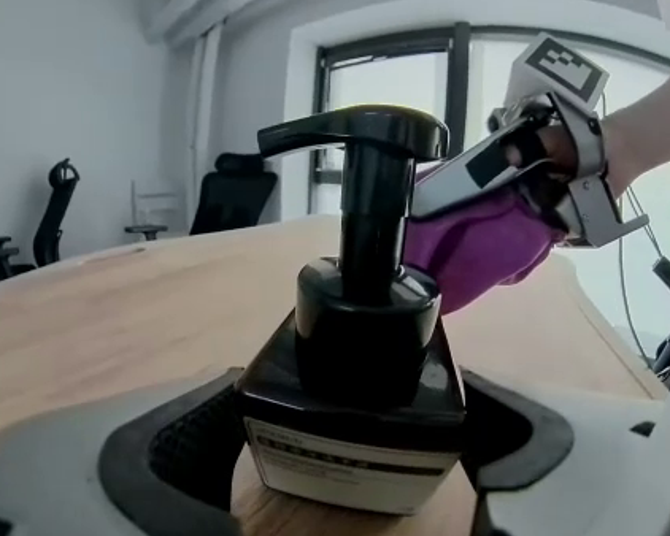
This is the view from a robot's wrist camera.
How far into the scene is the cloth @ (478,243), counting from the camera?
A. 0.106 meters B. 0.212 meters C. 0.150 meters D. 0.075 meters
C.
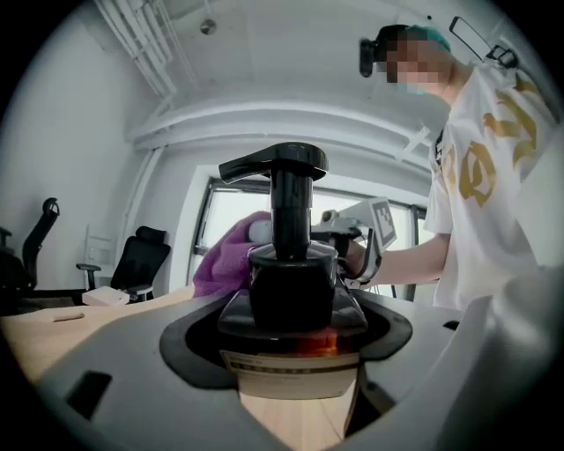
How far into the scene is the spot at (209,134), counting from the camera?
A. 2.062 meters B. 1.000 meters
B.
